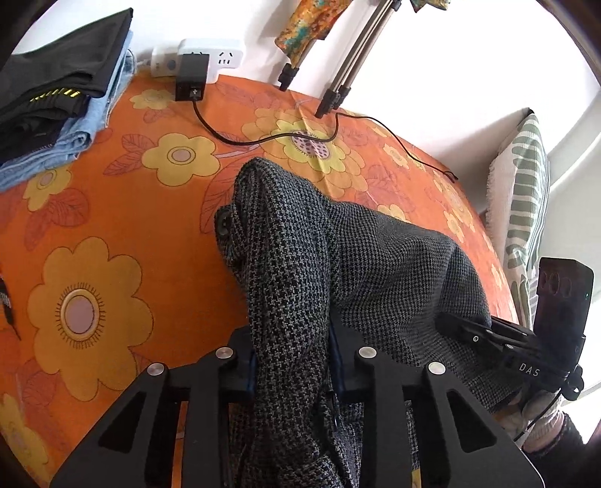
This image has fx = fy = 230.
Depth-wise, the point at 387,327 or the point at 440,76: which comes first? the point at 387,327
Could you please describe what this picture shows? A robot's black gripper fingers are at a dark, textured piece of fabric on a floral-covered surface, with folded clothes, a power strip and a second gripper also in view.
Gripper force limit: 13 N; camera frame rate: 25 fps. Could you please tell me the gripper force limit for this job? The gripper force limit is 13 N.
Answer this for the image: the orange flowered bedspread at 112,225 closer to the camera than the black charger at 195,67? yes
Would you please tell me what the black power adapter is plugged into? The black power adapter is plugged into a white power strip.
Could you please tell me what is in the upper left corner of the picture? It is a stack of folded clothes, with black items on top of blue denim.
Which of the point at 248,79 and the point at 486,269 is at the front, depth-wise? the point at 248,79
